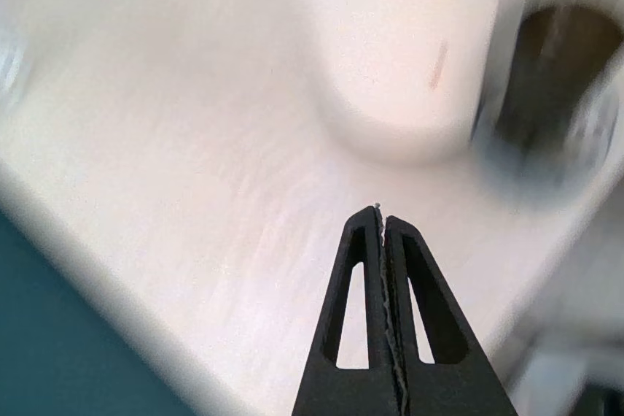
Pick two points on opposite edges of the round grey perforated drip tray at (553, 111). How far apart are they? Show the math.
Physical size ≈ 15.1 cm
Opposite edges: (518, 191), (598, 11)
Apparent size = sqrt((598 - 518)^2 + (191 - 11)^2) = 197 px
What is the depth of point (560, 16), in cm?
33.5
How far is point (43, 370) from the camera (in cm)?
77.3
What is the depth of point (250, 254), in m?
0.48
